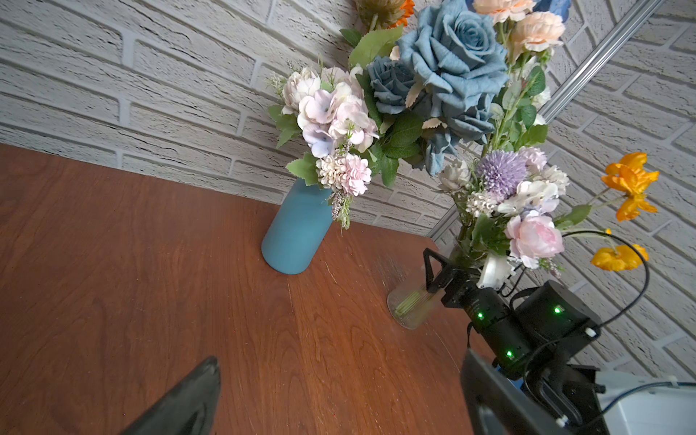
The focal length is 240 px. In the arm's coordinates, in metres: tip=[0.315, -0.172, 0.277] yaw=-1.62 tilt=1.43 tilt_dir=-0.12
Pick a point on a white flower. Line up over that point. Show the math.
White flower: pixel (303, 83)
Where the gripper would land: below the picture
Error right in the picture ≈ -0.062 m
Error up in the picture ≈ 0.256 m
Picture right, in the arm's axes = (cos(yaw), sin(yaw)) = (cos(-1.62), sin(-1.62)) = (-0.049, -0.999)
Picture up, in the arm's axes = (-sin(yaw), cos(yaw)) = (0.999, -0.049)
Move = error right × picture right + error up × picture up = -0.062 × (-0.049, -0.999) + 0.256 × (0.999, -0.049) = (0.259, 0.049) m
Goal = tip + move = (0.315, -0.172) + (0.259, 0.049) = (0.574, -0.123) m
Length of the move = √(0.259² + 0.049²) = 0.264 m
Lined up already (within 0.02 m)? 0.264 ≥ 0.02, so no
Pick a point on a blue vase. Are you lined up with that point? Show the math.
Blue vase: pixel (303, 219)
Where the gripper would land: below the picture
Error right in the picture ≈ 0.005 m
Error up in the picture ≈ 0.276 m
Picture right, in the arm's axes = (cos(yaw), sin(yaw)) = (cos(-1.62), sin(-1.62)) = (-0.049, -0.999)
Picture up, in the arm's axes = (-sin(yaw), cos(yaw)) = (0.999, -0.049)
Move = error right × picture right + error up × picture up = 0.005 × (-0.049, -0.999) + 0.276 × (0.999, -0.049) = (0.275, -0.019) m
Goal = tip + move = (0.315, -0.172) + (0.275, -0.019) = (0.590, -0.191) m
Length of the move = √(0.275² + (-0.019)²) = 0.276 m
Lined up (within 0.02 m)? 0.276 ≥ 0.02, so no
